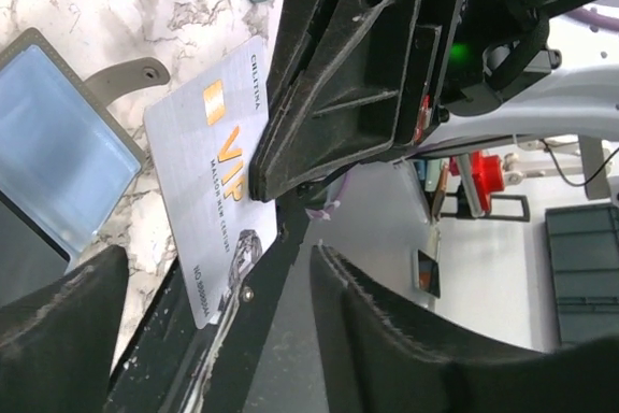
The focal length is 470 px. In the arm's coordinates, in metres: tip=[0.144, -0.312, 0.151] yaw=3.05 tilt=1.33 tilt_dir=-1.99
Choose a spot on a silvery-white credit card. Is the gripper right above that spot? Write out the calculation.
Silvery-white credit card: pixel (205, 124)
Going straight down, the gripper lands at: (211, 257)
Error right in the image ≈ -0.024 m
Error up in the image ≈ 0.033 m
Image right, in the arm's axes = (cos(yaw), sin(yaw)) = (cos(3.05), sin(3.05)) = (-0.996, 0.091)
Image up, in the arm's axes = (-sin(yaw), cos(yaw)) = (-0.091, -0.996)
Move = error right · image right + error up · image up = -0.024 · (-0.996, 0.091) + 0.033 · (-0.091, -0.996) = (0.021, -0.035) m
Target = tip + move = (0.144, -0.312) + (0.021, -0.035) = (0.165, -0.347) m
Length of the move = √(0.021² + (-0.035)²) = 0.041 m
Lined up (within 0.02 m)? 0.041 ≥ 0.02, so no
